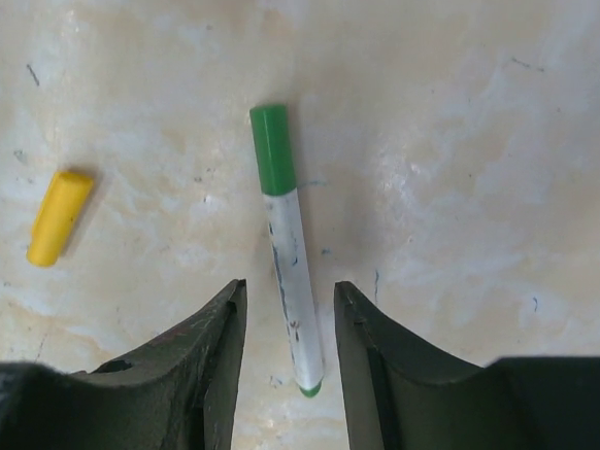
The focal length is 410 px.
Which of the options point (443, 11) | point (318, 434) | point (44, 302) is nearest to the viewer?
point (443, 11)

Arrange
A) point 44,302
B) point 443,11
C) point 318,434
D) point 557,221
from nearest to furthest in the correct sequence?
1. point 443,11
2. point 557,221
3. point 44,302
4. point 318,434

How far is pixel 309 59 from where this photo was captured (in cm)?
13.7

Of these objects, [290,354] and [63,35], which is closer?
[63,35]

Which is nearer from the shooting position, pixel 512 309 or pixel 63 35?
pixel 63 35

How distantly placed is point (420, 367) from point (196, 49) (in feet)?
0.399

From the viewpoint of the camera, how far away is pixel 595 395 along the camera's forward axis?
3.2 centimetres

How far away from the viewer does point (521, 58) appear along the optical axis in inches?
5.28

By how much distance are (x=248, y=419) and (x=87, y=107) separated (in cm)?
15.5

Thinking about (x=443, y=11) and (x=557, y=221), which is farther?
(x=557, y=221)

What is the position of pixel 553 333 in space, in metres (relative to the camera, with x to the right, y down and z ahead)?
(0.109, 0.047, 0.171)

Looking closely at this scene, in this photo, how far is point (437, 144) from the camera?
145 millimetres

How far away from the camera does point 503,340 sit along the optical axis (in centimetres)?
17.3

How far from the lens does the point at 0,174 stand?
156mm

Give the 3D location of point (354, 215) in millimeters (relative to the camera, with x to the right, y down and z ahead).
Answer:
(21, -4, 156)

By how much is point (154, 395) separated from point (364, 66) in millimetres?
122

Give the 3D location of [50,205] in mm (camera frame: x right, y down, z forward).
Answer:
(-93, -7, 150)

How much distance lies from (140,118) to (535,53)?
13.8cm

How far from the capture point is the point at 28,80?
143 mm

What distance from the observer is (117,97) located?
14.4 cm

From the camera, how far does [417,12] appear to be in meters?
0.131

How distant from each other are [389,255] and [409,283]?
0.051 ft

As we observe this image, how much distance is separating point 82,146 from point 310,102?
86 mm
